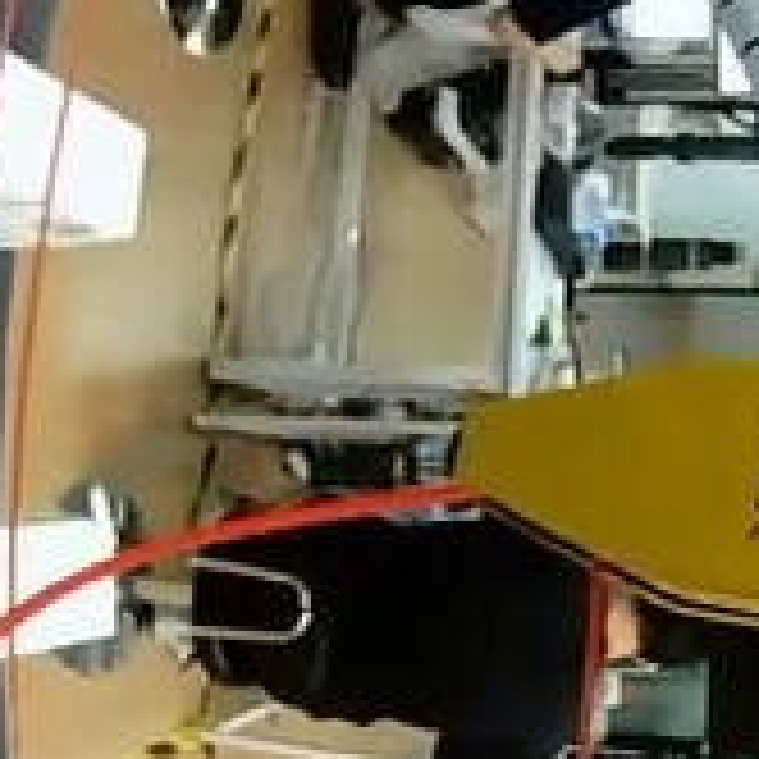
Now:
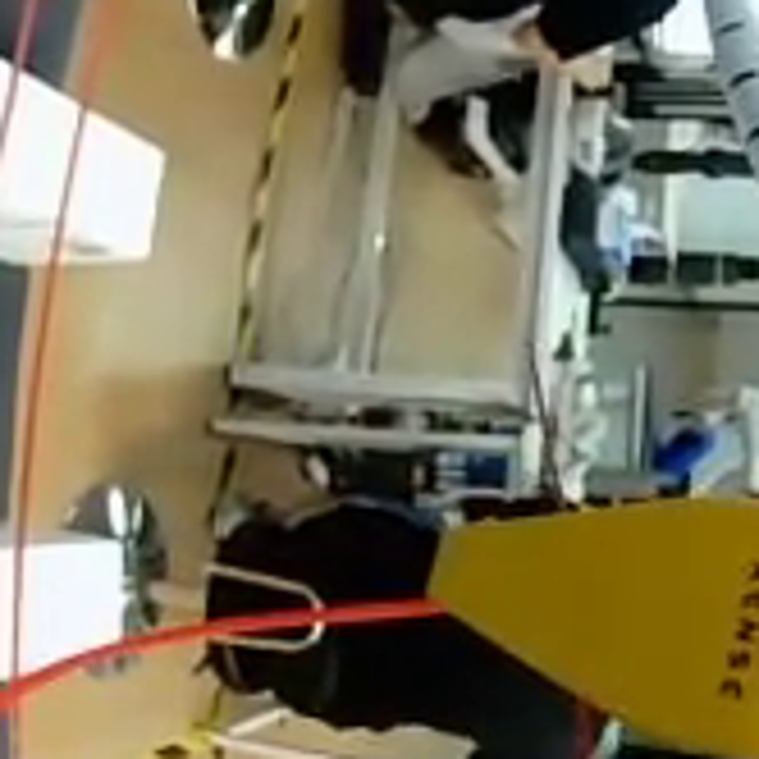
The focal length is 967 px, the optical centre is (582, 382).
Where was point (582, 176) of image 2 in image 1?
[555, 161]
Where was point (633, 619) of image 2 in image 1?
[660, 475]
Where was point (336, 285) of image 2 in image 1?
[311, 280]
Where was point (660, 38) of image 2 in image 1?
[629, 22]
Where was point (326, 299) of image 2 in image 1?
[303, 293]
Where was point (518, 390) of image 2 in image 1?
[497, 377]
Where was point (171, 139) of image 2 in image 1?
[152, 121]
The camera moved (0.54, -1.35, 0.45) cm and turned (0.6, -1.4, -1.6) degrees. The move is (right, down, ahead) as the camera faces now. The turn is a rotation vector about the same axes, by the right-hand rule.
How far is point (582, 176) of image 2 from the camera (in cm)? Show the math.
In image 1: (555, 161)
Lens distortion: small
With the camera's turn undone = (555, 161) rotated by (-0.6, 1.4, 1.6) degrees = (585, 171)
Parallax in y = 171 − 176 = -5 px, too small to triangulate
Depth ≈ 205.1 cm
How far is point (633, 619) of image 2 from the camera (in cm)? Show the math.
In image 1: (660, 475)
Lens distortion: small
With the camera's turn undone = (660, 475) rotated by (-0.6, 1.4, 1.6) degrees = (681, 488)
Parallax in y = 488 − 619 = -131 px
Pixels from centre = 488 − 382 = 106 px
Depth = (focal length × move down − pixels from centre × move ahead) ÷ parallax = (967 × (-1.35) − 106 × 0.45) ÷ (-131) = (-1305.45 − 47.7) ÷ (-131) = -1353.15 ÷ (-131) = 10.3 cm
